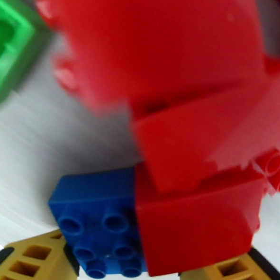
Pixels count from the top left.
Getting the fingertips onto the red brick at x=194, y=228 requires moving 1.4cm to the right, 4.2cm up and 2.7cm back.
